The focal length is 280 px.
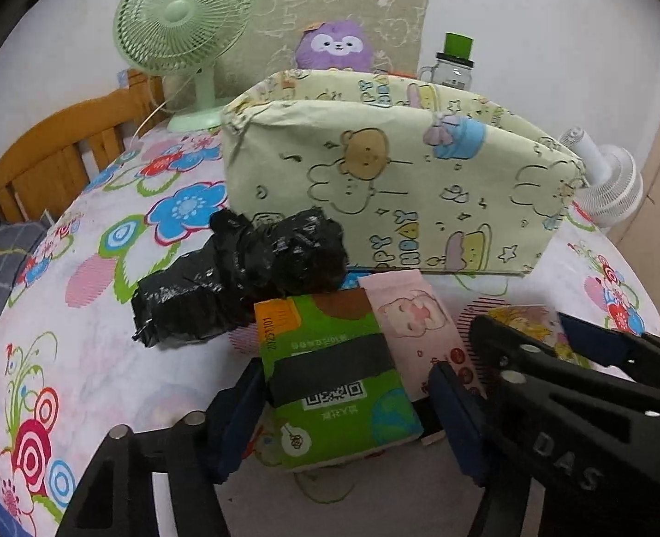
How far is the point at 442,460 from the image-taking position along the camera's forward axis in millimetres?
96

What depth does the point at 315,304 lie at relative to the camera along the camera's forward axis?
0.122 m

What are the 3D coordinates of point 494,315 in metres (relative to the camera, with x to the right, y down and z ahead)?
(0.084, 0.023, 0.127)

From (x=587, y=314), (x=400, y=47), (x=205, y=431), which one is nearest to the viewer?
(x=205, y=431)

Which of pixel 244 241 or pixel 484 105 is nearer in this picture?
pixel 244 241

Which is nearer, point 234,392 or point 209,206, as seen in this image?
point 234,392

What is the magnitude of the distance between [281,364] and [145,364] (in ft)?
0.283

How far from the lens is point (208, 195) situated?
23.9 cm

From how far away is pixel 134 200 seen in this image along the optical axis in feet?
0.792

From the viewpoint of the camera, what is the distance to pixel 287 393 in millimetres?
95

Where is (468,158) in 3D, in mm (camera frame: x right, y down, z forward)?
(62, -51, 112)

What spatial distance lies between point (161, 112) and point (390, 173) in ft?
2.065

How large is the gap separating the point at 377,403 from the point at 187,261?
10.3cm

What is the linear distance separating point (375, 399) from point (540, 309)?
10.8 cm

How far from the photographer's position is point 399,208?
13.3cm

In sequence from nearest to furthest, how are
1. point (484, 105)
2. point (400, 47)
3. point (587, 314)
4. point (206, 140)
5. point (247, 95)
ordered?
point (247, 95)
point (587, 314)
point (484, 105)
point (206, 140)
point (400, 47)

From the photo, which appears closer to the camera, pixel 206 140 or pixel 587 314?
pixel 587 314

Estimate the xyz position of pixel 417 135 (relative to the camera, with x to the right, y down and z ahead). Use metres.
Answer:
(0.035, -0.056, 0.104)

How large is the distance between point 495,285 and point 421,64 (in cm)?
57.5

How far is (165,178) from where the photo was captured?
0.271 metres

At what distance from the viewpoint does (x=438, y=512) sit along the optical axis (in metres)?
0.078

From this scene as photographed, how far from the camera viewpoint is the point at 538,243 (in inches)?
5.88

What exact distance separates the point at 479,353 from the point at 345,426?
0.236 ft
